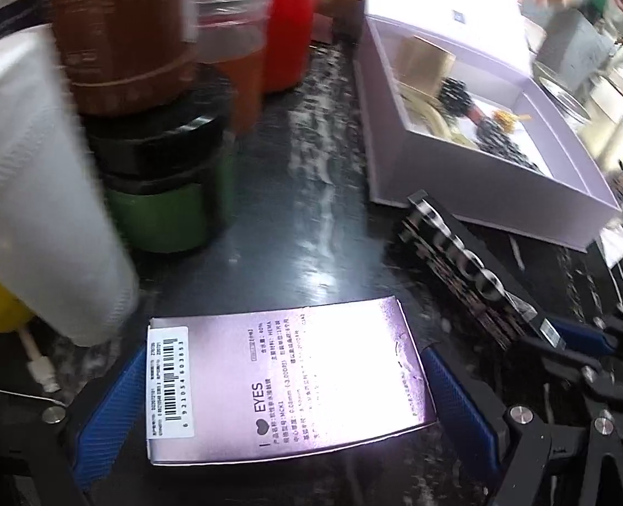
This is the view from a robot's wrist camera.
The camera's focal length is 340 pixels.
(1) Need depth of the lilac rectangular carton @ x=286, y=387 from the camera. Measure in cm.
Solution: 9.9 centimeters.
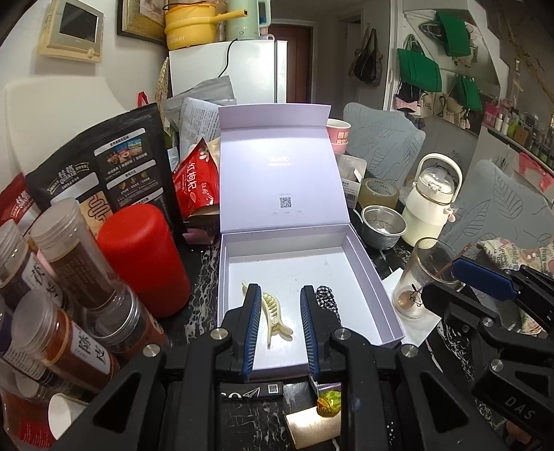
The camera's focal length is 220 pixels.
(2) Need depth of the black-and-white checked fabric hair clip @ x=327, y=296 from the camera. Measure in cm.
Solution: 29.4 centimeters.
